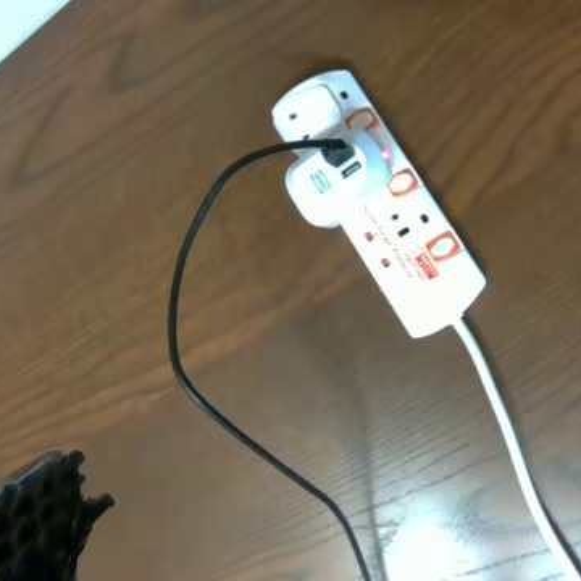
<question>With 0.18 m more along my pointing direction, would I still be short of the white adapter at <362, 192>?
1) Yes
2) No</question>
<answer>1</answer>
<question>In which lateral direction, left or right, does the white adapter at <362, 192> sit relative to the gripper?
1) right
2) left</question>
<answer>1</answer>
